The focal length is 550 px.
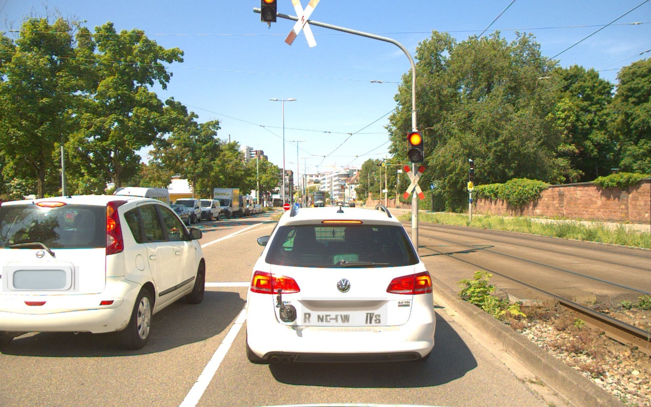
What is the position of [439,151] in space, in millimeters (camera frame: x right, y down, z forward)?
(10543, -4478, 52947)

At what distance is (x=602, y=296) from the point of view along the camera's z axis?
8002 millimetres

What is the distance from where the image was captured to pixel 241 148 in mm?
73742

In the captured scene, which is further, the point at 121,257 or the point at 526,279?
the point at 526,279

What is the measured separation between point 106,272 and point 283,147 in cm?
4399

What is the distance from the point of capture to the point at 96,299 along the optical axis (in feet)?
16.9

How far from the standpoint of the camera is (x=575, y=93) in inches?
3117

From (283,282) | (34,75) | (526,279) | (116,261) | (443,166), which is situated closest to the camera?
(283,282)

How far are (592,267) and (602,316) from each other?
451 cm

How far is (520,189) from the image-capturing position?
1505 inches

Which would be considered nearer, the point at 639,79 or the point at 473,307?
the point at 473,307

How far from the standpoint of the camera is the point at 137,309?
17.8 ft

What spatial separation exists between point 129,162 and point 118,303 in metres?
30.4

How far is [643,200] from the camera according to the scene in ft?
81.5

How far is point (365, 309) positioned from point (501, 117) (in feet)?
170

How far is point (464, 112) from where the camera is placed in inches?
2104

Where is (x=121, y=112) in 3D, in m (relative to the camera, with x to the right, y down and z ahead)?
(-13.81, -5.55, 36.14)

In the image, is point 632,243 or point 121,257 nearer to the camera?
point 121,257

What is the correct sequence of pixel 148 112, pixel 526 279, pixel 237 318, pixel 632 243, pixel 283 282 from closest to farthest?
pixel 283 282 → pixel 237 318 → pixel 526 279 → pixel 632 243 → pixel 148 112

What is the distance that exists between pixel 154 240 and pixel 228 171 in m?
58.2

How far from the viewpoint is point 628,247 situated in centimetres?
1511

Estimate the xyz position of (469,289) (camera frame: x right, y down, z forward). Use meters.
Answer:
(1.98, 1.21, 7.81)

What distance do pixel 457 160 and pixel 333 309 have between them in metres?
49.0
